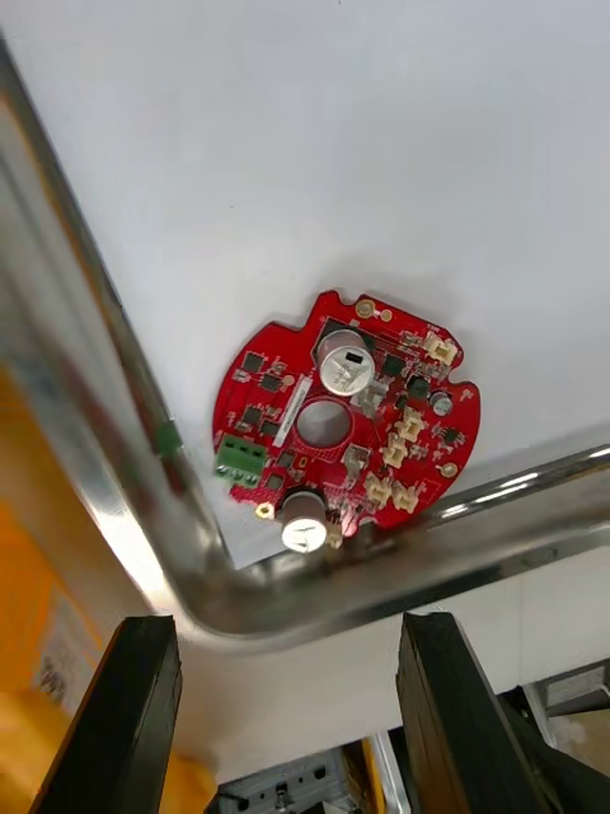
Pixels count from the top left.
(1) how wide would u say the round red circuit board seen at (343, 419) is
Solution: 90 millimetres.
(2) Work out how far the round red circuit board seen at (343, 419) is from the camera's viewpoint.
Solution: 173 millimetres.
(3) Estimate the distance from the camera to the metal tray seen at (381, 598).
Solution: 187 millimetres.
